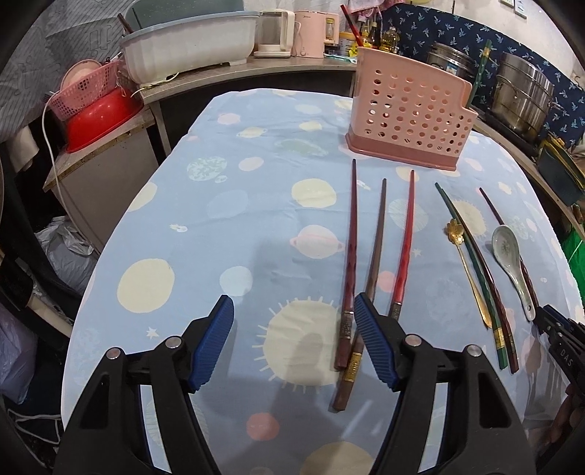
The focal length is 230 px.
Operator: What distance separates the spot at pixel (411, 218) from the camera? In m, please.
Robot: 0.210 meters.
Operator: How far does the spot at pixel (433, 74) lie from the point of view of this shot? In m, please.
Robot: 0.175 meters.
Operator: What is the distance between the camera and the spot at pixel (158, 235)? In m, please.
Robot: 0.187 meters.
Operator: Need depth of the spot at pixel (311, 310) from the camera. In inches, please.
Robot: 5.9 inches.
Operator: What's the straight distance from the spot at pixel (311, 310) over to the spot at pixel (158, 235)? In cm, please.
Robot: 15.5 centimeters.
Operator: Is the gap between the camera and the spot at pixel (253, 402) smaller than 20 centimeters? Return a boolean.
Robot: True
